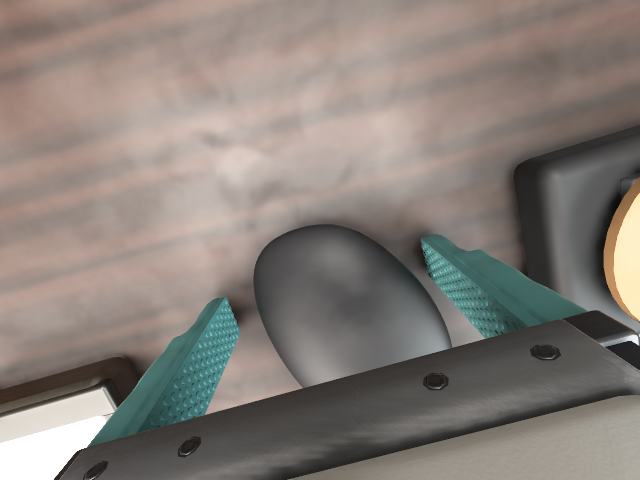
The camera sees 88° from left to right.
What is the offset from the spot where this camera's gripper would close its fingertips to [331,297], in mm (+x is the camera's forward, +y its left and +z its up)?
(-21, -2, -2)

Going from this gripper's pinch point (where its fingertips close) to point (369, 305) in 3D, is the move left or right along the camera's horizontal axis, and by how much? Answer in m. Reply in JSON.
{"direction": "right", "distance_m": 0.020}

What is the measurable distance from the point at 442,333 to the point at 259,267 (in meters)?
0.10

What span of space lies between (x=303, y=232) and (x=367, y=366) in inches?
2.97

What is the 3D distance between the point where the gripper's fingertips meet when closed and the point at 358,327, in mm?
30

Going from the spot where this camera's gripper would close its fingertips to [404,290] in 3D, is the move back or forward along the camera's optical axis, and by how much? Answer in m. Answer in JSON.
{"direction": "back", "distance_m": 0.020}

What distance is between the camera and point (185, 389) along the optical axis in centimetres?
12.2

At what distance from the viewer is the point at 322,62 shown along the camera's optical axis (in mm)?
157

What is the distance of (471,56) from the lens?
15.7cm

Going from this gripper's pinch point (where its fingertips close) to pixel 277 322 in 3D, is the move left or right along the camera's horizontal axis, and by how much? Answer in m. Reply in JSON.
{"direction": "left", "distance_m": 0.027}

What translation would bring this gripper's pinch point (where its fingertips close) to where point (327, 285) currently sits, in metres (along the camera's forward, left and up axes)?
(-0.021, 0.000, 0.004)

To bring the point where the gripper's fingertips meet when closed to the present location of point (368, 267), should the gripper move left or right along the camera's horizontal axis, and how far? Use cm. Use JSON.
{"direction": "right", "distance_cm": 2.0}

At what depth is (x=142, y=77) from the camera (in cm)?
15.8

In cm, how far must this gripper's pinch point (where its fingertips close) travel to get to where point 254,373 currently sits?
7.2

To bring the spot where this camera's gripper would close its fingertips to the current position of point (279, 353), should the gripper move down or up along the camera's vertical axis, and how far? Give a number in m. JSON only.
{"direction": "down", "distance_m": 0.037}

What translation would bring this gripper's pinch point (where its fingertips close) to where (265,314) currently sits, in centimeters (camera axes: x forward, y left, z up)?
(-0.4, 3.4, -1.4)

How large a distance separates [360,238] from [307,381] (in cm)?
8.4

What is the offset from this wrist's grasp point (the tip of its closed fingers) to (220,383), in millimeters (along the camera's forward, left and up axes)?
(18, 65, -62)

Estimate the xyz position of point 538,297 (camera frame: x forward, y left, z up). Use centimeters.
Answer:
(9.5, -6.3, -1.7)

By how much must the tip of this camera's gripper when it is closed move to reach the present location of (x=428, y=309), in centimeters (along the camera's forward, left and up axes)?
(-1.7, -5.1, -0.9)
